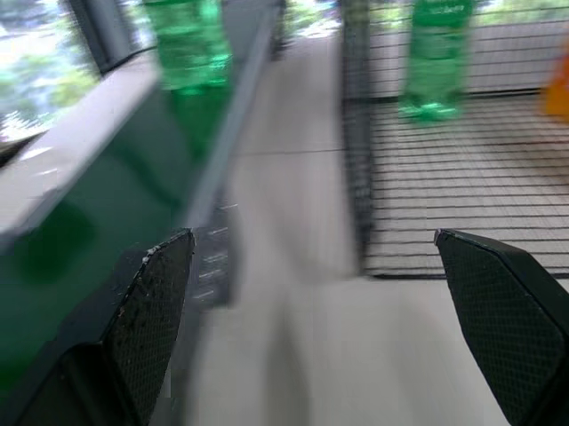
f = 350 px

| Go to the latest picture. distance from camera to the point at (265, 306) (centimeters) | 21.2 |
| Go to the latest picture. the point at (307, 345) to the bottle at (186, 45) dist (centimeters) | 25.7 |
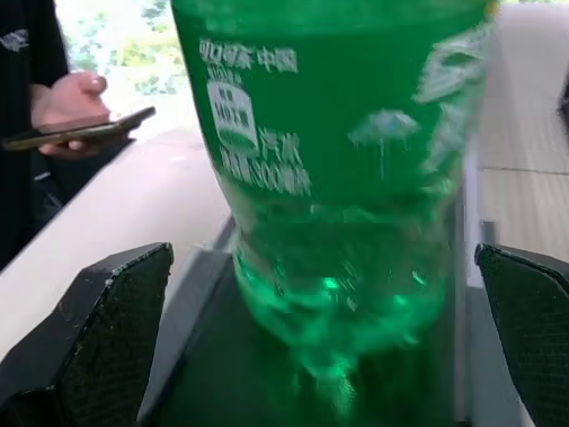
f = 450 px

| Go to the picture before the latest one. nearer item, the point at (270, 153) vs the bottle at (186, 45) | bottle at (186, 45) |
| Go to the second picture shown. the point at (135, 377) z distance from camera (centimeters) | 7.7 |
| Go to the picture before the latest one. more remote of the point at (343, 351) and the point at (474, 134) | point at (474, 134) |
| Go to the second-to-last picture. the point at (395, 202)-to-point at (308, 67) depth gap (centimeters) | 23.7 |
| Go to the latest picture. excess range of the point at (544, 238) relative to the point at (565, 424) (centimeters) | 18.7 |
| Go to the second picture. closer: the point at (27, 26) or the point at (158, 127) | point at (158, 127) |
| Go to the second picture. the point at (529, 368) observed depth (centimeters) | 8.0 |
